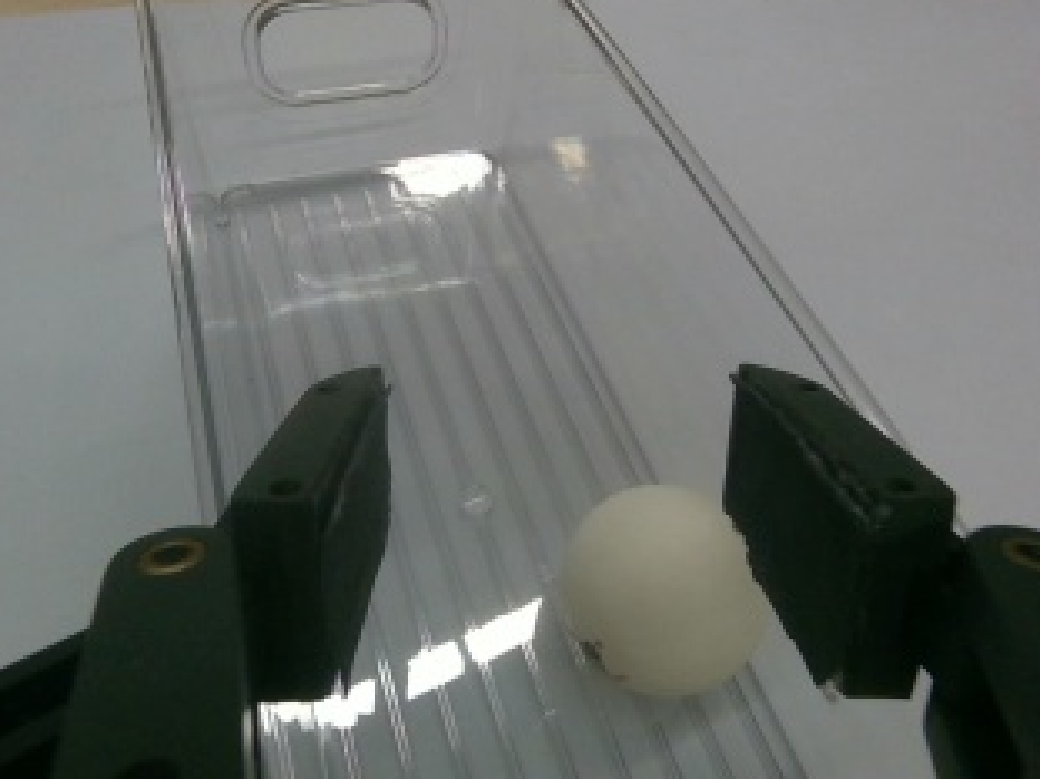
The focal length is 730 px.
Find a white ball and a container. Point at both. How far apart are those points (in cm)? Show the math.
White ball: pixel (663, 596), depth ≈ 13.5 cm
Container: pixel (456, 218), depth ≈ 23.3 cm
Difference across the image ≈ 10.1 cm
Depth difference = 23.3 - 13.5 = 9.8 cm
Total distance = sqrt(difference across the image^2 + depth difference^2) = sqrt(10.1^2 + 9.8^2) = 14.1 cm
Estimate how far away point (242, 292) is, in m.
0.21
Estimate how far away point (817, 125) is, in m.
0.28
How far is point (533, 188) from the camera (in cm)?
24.4
